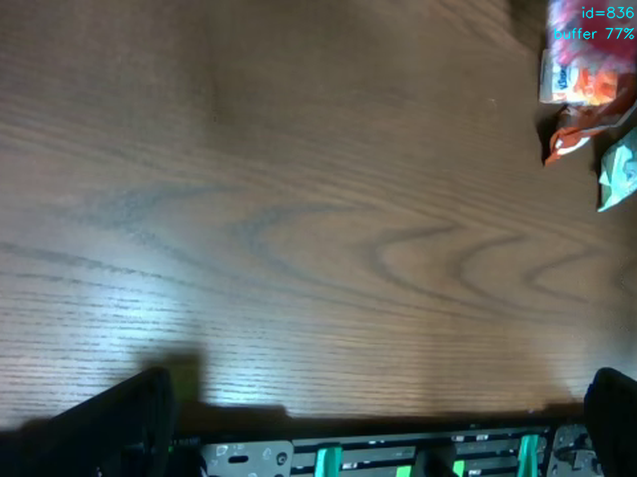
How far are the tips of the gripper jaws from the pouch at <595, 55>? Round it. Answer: about 41 cm
